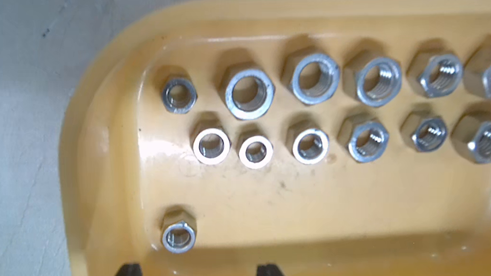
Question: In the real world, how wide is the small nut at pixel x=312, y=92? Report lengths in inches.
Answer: 1.1

